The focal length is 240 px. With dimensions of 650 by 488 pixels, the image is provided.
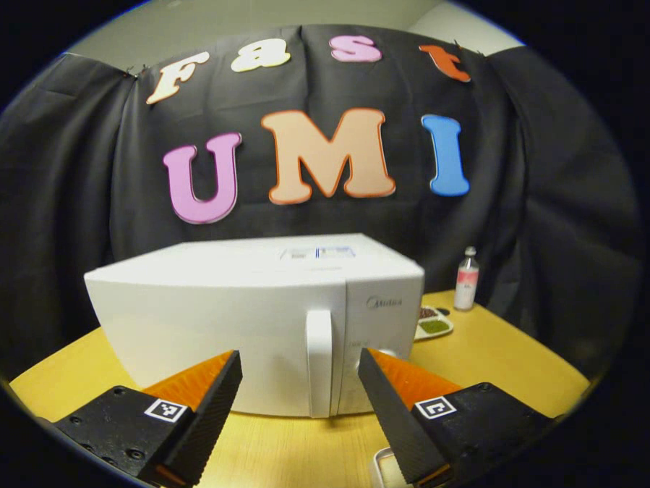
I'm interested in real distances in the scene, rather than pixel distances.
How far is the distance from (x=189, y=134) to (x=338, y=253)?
2.314 feet

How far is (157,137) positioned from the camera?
0.590 meters

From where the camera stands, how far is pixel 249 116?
58.6cm

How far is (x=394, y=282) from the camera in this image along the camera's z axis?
0.645 feet

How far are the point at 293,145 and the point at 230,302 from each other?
0.557 m

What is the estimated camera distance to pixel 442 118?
582 millimetres

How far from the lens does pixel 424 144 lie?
1.981ft

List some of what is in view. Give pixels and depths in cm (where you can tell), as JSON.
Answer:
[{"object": "table", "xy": [486, 358]}, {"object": "bottle", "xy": [467, 279], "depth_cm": 52.3}, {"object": "closed microwave", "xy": [240, 321], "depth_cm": 19.2}]

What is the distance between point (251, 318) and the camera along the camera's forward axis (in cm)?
19.2

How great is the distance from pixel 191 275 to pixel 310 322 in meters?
0.131

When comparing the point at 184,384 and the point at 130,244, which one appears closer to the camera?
the point at 184,384

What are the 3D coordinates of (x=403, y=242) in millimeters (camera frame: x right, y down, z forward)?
(235, -8, 664)

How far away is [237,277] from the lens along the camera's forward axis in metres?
0.198

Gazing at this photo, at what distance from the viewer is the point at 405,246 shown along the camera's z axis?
2.192 ft

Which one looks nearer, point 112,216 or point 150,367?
point 150,367

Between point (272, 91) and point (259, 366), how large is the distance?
31.53 inches

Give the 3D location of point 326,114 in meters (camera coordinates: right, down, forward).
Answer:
(0.017, -0.437, 0.589)

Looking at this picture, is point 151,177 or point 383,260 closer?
point 383,260
